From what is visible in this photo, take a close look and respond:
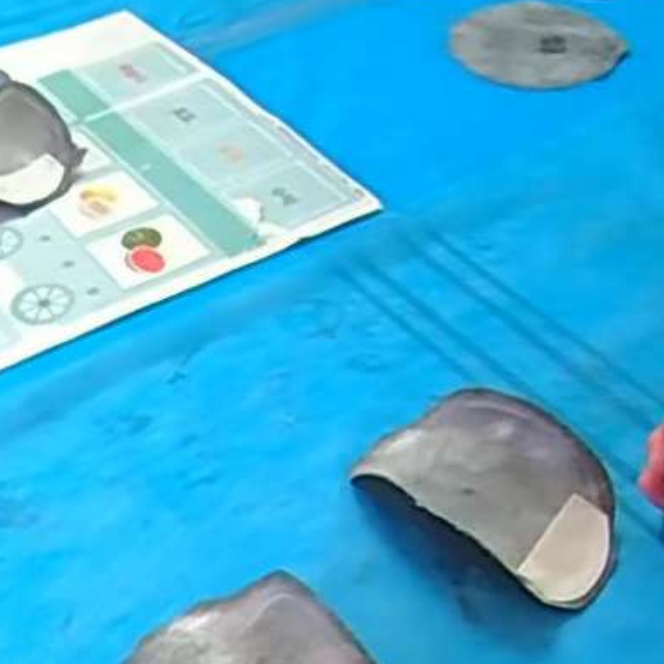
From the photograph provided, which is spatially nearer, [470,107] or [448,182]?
[448,182]

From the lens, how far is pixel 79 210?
821 millimetres

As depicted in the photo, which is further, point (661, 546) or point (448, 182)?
point (448, 182)

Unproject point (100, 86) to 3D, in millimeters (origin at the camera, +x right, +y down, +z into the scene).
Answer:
(-195, -206, 961)

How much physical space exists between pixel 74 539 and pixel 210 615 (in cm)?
9.2

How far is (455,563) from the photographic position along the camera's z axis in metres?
0.568

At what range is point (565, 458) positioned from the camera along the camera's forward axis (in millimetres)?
591

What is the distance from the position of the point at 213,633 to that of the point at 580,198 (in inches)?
18.28

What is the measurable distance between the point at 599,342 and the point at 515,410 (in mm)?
133

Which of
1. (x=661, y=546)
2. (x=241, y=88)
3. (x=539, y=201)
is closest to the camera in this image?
(x=661, y=546)

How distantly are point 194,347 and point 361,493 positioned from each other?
0.540 feet

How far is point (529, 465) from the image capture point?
59.7 centimetres

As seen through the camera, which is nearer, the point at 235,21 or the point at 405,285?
the point at 405,285

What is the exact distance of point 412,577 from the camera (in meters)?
0.568

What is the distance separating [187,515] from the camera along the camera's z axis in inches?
23.74

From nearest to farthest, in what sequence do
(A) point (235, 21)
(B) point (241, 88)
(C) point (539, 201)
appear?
(C) point (539, 201) → (B) point (241, 88) → (A) point (235, 21)

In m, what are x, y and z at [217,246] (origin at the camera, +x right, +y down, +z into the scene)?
(-0.079, -0.059, 0.785)

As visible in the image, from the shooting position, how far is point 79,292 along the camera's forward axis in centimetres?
74.5

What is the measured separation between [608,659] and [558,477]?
0.321ft

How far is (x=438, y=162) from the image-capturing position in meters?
0.879

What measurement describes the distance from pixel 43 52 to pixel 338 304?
421mm

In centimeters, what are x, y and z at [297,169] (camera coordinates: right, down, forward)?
(-2.6, -12.3, 86.2)

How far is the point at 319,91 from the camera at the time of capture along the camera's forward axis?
3.123 ft
